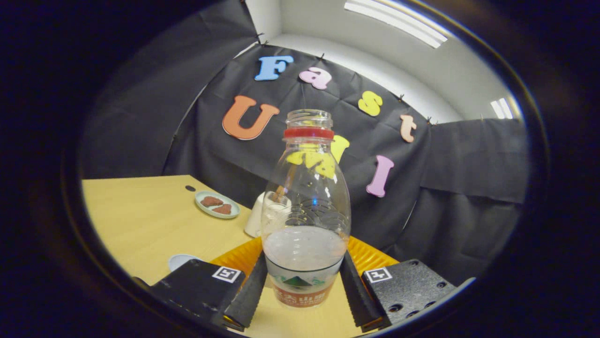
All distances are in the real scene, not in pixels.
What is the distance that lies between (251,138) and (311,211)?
0.829 m

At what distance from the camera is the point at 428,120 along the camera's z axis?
1099mm

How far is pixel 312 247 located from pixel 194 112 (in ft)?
3.516

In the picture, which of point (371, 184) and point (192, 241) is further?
point (371, 184)

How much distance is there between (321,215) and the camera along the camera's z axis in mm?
81

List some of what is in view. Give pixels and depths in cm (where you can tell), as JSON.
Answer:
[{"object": "bottle", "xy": [306, 211], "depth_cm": 8.2}, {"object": "small pale plate", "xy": [217, 204], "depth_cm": 57.4}, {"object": "light wooden table", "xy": [140, 220]}, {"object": "red ring", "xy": [308, 133]}, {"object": "orange ribbed coaster", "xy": [370, 256]}, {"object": "white cup", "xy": [256, 218], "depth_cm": 45.9}]

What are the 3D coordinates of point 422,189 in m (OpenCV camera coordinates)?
(0.958, 0.136, 0.981)

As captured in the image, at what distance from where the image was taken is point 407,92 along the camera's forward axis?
112.4 cm

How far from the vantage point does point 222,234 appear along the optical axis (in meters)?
0.412

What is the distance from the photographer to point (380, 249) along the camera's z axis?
3.119 ft

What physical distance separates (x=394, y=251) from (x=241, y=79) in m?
1.858

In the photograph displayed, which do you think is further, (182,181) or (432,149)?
(432,149)

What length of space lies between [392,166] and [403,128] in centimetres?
42.0

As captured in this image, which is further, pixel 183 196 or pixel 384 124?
pixel 384 124

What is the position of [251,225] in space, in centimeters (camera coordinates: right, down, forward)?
(-17.3, 19.1, 46.1)

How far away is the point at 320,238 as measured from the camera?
0.264 feet

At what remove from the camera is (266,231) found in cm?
9.0

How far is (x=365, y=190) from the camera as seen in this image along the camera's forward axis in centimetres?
91.4
